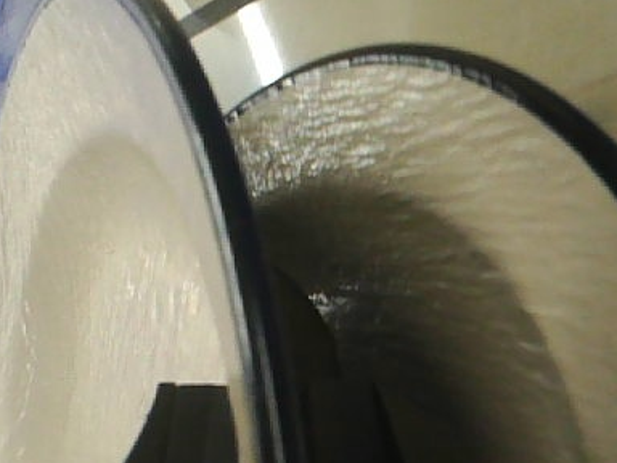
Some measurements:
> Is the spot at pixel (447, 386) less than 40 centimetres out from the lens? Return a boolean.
true
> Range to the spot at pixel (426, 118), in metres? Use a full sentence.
In camera coordinates, the spot at pixel (426, 118) has a depth of 0.168 metres.
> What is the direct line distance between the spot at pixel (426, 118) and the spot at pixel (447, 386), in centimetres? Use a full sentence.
The vector from the spot at pixel (426, 118) to the spot at pixel (447, 386) has a length of 5.8 centimetres.
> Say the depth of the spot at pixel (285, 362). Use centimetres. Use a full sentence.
Along the camera's viewing axis, the spot at pixel (285, 362) is 8.1 centimetres out.
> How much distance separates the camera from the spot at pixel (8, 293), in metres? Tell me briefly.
The spot at pixel (8, 293) sits 0.226 metres from the camera.
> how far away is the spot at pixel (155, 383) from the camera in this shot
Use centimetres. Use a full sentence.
Along the camera's viewing axis, the spot at pixel (155, 383) is 17.7 centimetres out.
